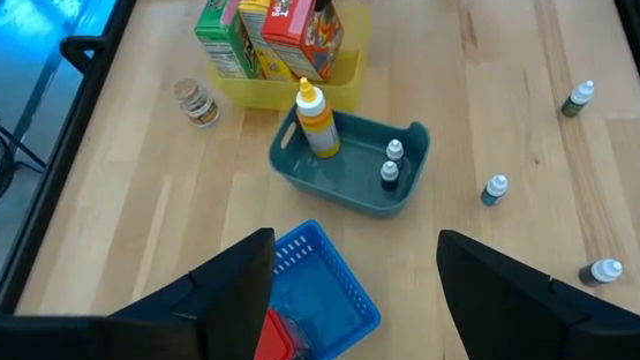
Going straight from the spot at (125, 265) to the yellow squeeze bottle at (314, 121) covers 11 in.
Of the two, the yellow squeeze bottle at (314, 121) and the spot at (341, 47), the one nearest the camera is the yellow squeeze bottle at (314, 121).
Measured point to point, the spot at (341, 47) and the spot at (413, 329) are 14 in apart.
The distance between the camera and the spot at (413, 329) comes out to 14 in.
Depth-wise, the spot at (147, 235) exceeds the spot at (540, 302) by 15 in.
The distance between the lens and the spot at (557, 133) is 16 in.
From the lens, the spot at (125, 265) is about 17 in away.
